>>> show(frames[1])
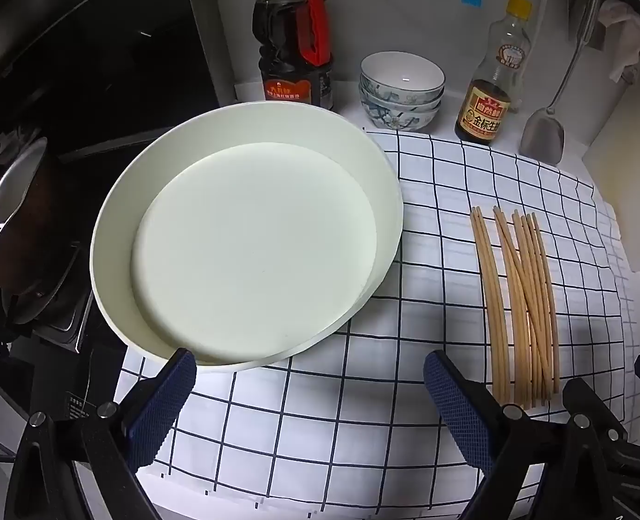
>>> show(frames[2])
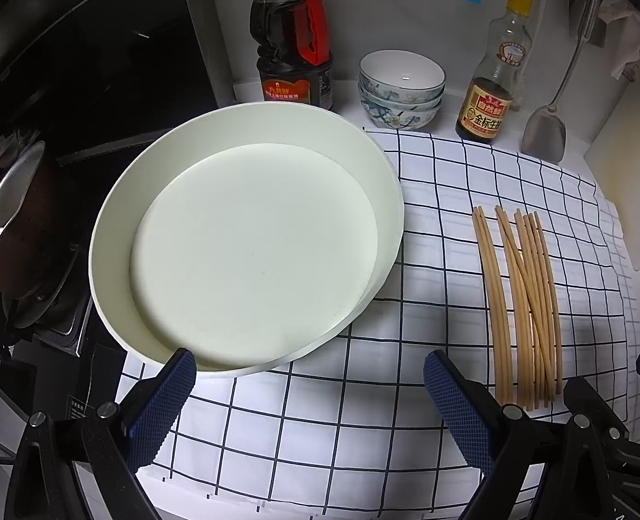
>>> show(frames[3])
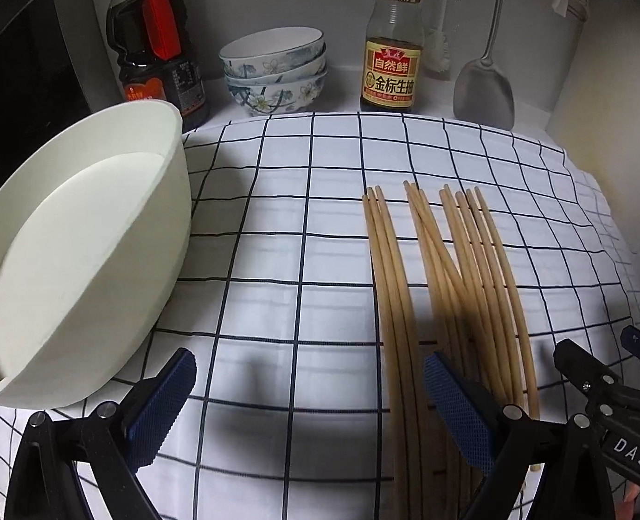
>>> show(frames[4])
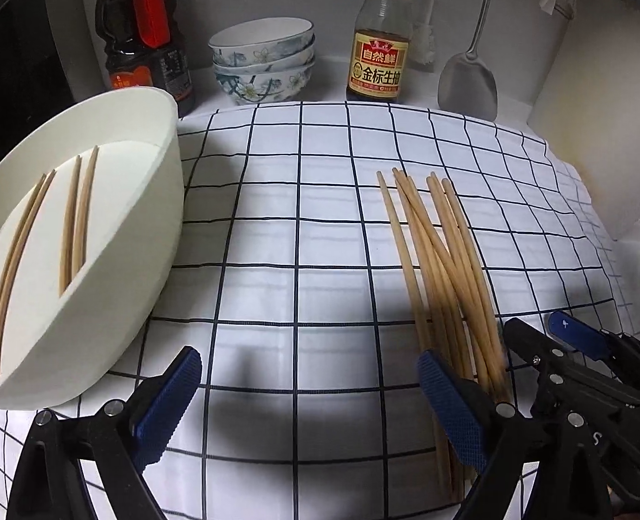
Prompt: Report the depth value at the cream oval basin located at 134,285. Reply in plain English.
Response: The cream oval basin located at 134,285 sits 11.7 centimeters from the camera.

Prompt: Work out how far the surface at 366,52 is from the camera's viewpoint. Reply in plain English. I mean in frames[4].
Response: The z-distance from the camera to the surface at 366,52 is 24.9 centimeters.

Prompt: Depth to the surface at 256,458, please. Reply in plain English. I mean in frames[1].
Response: The camera sees the surface at 256,458 at a depth of 19.3 centimeters.

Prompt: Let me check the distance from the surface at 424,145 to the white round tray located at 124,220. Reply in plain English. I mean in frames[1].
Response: The Euclidean distance from the surface at 424,145 to the white round tray located at 124,220 measures 38.0 centimeters.

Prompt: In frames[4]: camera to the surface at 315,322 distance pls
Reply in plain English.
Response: The surface at 315,322 sits 16.2 centimeters from the camera.

